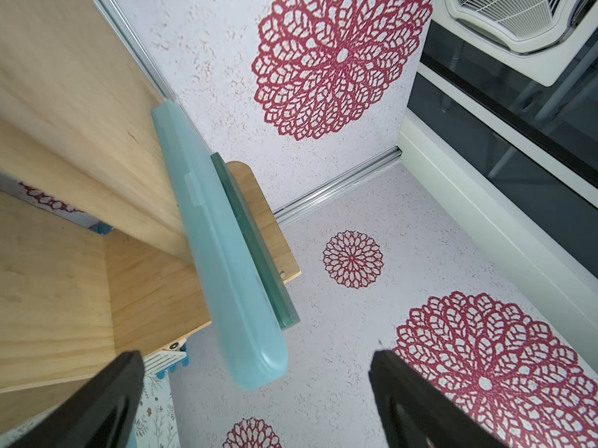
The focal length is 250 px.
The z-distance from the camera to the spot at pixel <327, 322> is 73.0 centimeters.
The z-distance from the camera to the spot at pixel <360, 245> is 79.0 centimeters.
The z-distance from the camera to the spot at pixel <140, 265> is 32.5 centimeters.
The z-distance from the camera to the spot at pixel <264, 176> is 65.7 centimeters.
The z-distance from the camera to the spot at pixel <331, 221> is 82.5 centimeters.
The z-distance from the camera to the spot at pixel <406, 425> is 8.2 centimeters.
